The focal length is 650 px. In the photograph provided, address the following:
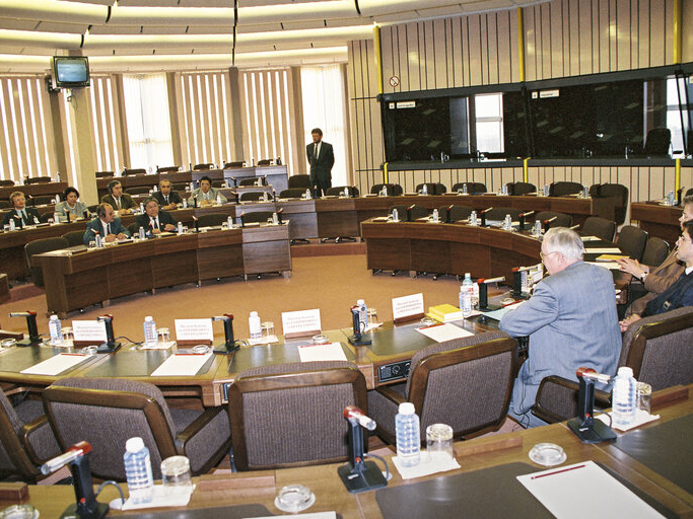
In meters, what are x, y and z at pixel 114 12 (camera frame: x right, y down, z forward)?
(-3.42, -3.63, 9.49)

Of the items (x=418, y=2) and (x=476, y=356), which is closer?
(x=476, y=356)

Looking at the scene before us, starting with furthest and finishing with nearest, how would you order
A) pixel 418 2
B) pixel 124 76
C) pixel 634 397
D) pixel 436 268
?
pixel 124 76 > pixel 418 2 > pixel 436 268 > pixel 634 397

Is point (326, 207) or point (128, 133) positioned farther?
point (128, 133)

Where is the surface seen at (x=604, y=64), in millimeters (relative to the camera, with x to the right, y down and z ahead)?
(3960, -3001, 9928)

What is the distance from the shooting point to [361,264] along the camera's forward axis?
9407 mm

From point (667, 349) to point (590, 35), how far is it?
8.49 metres

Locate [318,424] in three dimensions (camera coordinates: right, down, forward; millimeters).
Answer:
(-112, 647, 2535)

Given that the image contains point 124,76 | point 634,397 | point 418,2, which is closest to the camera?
point 634,397

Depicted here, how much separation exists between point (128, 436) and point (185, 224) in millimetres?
7692

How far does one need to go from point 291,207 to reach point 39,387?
7113 mm

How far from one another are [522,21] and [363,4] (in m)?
2.74

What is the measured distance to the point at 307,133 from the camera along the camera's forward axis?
16.0 meters

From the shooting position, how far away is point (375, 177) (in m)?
13.2

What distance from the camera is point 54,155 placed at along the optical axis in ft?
48.4

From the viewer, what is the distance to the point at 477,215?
849 centimetres

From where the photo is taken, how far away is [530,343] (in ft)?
10.6

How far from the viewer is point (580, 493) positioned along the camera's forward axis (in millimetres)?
1830

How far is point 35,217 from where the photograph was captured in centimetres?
938

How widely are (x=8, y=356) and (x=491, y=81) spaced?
9.52 meters

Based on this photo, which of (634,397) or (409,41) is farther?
(409,41)

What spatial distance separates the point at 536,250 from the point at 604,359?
128 inches

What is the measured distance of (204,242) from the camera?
27.5 feet
